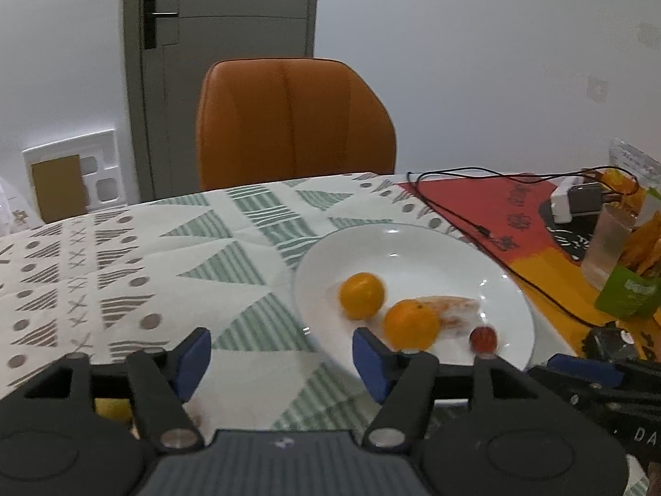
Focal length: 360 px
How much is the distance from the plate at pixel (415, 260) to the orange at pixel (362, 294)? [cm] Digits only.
9.5

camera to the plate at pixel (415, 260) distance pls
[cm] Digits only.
32.9

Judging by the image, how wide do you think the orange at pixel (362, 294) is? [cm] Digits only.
3.8

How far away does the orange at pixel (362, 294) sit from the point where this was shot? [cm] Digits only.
26.8

